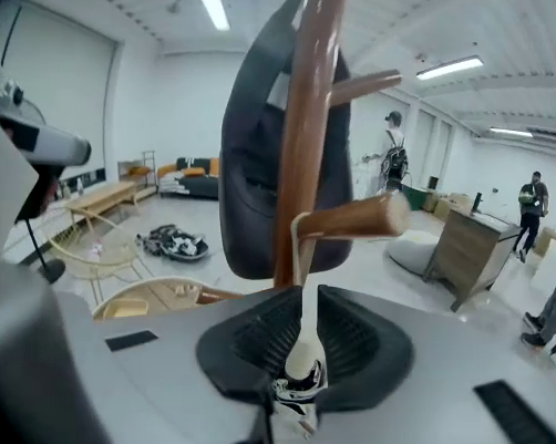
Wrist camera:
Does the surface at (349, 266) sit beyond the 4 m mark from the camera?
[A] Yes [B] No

[B]

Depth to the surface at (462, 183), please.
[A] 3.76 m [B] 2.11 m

[A]

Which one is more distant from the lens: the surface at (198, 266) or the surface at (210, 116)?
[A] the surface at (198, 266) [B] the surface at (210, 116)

[B]

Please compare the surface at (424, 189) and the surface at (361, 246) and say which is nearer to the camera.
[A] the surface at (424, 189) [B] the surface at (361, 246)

[B]

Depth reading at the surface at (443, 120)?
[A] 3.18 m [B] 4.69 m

[A]

